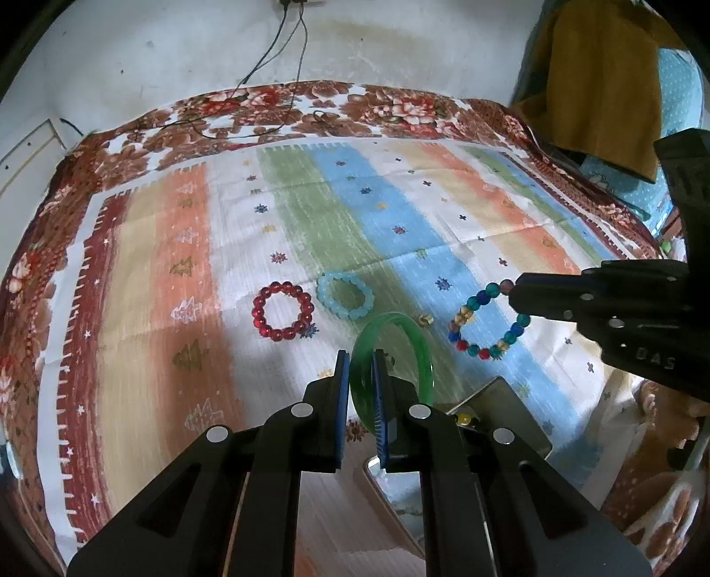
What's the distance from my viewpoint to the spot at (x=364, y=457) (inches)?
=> Approximately 8.4 inches
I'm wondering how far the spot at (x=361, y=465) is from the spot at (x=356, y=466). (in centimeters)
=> Approximately 0.5 centimeters
